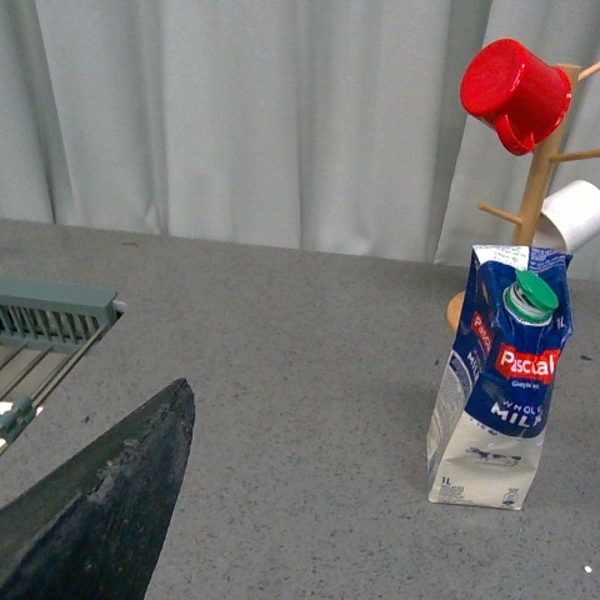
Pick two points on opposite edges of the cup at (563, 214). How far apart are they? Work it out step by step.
Actual size ≈ 6.2 cm
Edge pixels: (550, 196), (585, 243)
Apparent size = √((585 - 550)² + (243 - 196)²) = 59 px
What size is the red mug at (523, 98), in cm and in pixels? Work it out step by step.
Actual size ≈ 9.1 cm
Edge pixels: (477, 55), (554, 127)
Apparent size = √((554 - 477)² + (127 - 55)²) = 105 px
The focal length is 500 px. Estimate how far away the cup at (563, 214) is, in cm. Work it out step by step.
Distance = focal length × actual size / apparent size = 500 × 6.2 / 59 = 52.5 cm
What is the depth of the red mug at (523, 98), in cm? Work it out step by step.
Distance = focal length × actual size / apparent size = 500 × 9.1 / 105 = 43.3 cm
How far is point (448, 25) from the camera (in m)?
0.563
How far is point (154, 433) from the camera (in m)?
0.081
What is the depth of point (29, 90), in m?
0.671
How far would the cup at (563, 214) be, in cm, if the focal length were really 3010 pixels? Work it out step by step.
Distance = focal length × actual size / apparent size = 3010 × 6.2 / 59 = 316.3 cm
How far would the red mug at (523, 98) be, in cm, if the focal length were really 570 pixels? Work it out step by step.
Distance = focal length × actual size / apparent size = 570 × 9.1 / 105 = 49.4 cm
